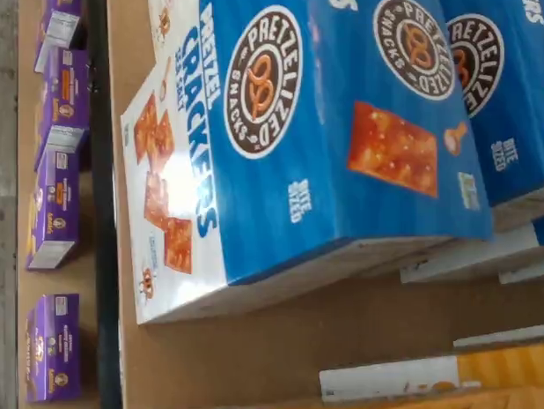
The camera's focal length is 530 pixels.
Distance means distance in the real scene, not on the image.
The estimated distance from pixel (246, 242) to pixel (160, 63) is 145 millimetres.
The 3D distance between pixel (7, 148) and pixel (130, 374) comes to 866 millimetres.
From where the picture was taken, pixel (223, 328) is about 355 millimetres away.
Of pixel (450, 34) and pixel (130, 374), the more distant from the viewpoint is pixel (130, 374).
Taking depth into account, pixel (179, 258) and pixel (223, 328) are 106 millimetres apart.
Relative to the camera, pixel (179, 258) sits at a depth of 267 millimetres.
Depth comparison of pixel (7, 148) and pixel (160, 63): the farther is pixel (7, 148).
From the viewpoint of this photo, pixel (246, 242) is 207 millimetres away.
